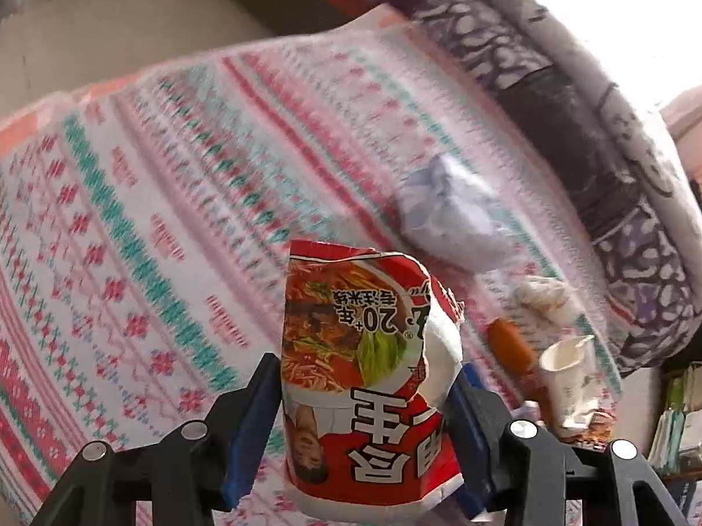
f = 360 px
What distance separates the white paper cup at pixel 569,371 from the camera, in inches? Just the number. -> 10.1
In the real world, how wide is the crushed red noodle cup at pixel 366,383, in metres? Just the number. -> 0.049
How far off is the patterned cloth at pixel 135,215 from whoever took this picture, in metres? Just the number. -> 0.210
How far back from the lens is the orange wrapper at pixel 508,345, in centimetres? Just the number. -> 29.1
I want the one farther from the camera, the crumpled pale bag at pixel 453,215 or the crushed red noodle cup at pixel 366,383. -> crumpled pale bag
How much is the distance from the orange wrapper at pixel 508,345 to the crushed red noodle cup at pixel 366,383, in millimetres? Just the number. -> 240
